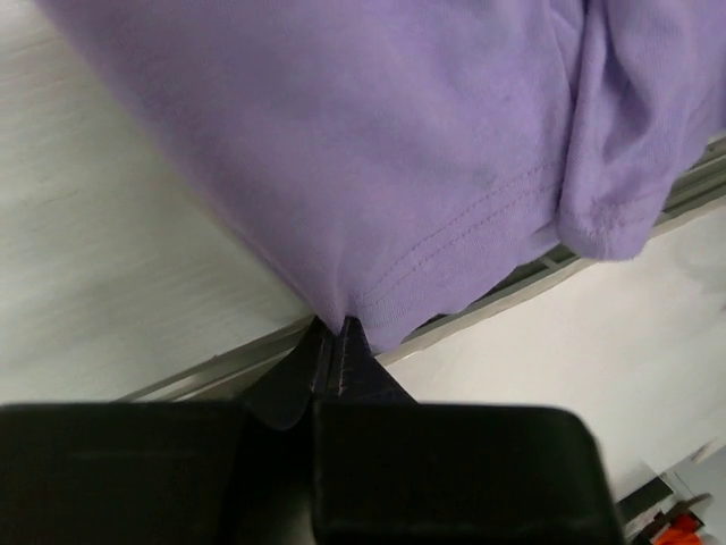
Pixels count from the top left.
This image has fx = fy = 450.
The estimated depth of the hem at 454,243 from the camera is 143 millimeters.
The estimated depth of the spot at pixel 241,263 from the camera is 119 millimeters.
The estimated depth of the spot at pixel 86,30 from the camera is 77 millimeters.
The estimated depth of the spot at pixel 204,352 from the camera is 131 millimeters.
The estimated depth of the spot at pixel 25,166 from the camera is 84 millimeters.
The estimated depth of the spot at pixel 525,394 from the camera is 247 millimeters.
